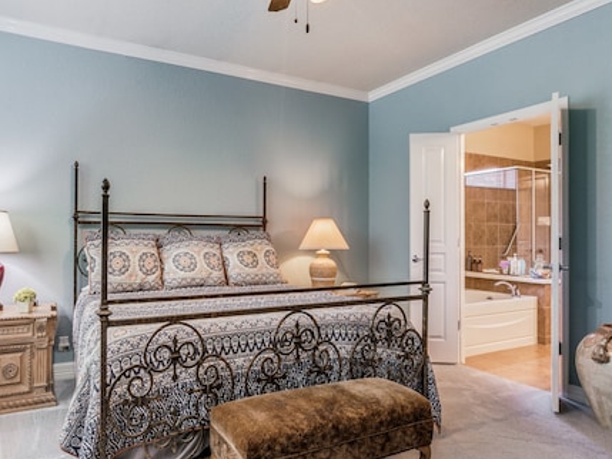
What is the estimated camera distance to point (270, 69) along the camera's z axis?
4.23 metres

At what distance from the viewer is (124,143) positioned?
138 inches

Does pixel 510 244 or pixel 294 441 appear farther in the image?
pixel 510 244

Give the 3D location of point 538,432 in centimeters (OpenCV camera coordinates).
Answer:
(136, 121, 276)

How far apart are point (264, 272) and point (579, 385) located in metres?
2.41

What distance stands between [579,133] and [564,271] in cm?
100

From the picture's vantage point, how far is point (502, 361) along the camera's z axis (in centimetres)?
428

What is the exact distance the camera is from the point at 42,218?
315cm

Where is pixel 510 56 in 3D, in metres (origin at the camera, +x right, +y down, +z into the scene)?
(1.66, -1.44, 3.77)

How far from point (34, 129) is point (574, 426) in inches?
169

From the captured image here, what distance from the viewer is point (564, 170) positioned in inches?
127

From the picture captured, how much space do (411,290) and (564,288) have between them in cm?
139

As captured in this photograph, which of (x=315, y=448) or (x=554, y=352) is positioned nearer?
(x=315, y=448)

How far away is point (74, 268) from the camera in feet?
10.6

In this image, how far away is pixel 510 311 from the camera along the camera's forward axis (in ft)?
15.6

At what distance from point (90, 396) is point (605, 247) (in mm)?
3352

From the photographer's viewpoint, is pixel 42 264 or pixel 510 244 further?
pixel 510 244

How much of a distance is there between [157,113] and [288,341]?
2600 millimetres

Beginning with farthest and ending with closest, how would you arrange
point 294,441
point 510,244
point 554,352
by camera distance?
point 510,244 → point 554,352 → point 294,441

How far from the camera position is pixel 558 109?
3.19m

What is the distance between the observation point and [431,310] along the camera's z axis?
13.9 feet

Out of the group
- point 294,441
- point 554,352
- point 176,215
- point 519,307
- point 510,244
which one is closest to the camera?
point 294,441

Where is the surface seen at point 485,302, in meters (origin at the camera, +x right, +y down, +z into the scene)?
(1.76, 0.74, 4.55)
